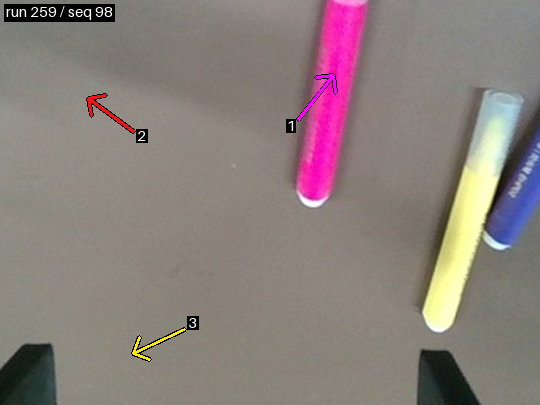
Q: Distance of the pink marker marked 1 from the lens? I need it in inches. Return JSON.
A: {"result_in": 9.7}
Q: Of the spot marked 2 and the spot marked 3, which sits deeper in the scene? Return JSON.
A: {"result": "spot marked 3"}
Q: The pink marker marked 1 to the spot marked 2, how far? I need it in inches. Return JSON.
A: {"result_in": 4.5}
